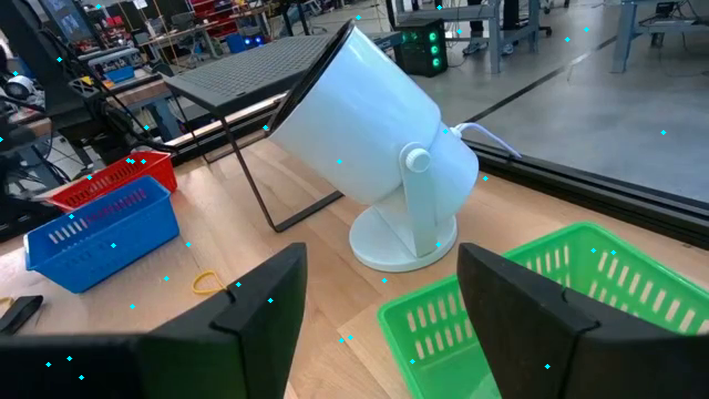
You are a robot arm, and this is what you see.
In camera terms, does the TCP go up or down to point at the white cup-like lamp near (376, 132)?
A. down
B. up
B.
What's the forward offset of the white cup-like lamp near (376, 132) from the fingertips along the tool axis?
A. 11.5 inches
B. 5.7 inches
B.
